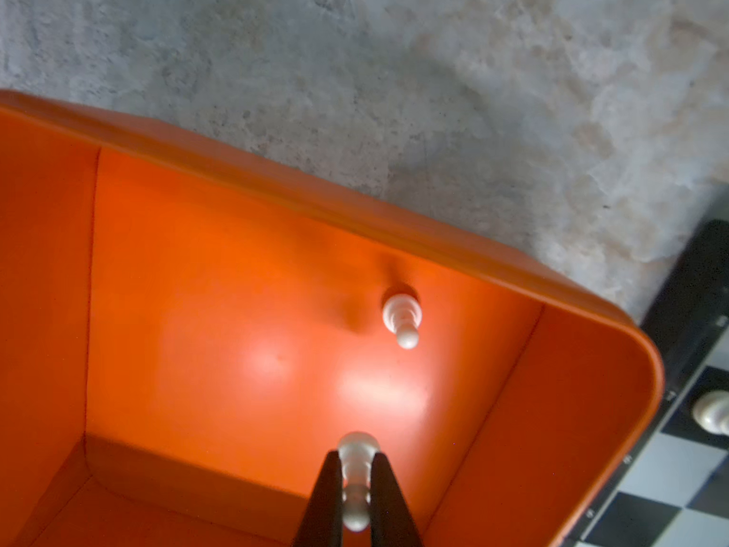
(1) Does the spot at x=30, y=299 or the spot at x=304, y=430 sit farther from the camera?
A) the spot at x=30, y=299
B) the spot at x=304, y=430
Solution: B
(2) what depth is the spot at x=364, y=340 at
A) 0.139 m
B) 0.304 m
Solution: A
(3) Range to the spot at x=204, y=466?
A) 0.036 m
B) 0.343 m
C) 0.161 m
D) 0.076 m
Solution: C
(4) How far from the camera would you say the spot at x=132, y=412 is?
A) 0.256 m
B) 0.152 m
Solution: B
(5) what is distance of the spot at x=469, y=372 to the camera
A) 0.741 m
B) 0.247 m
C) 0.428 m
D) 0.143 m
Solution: D
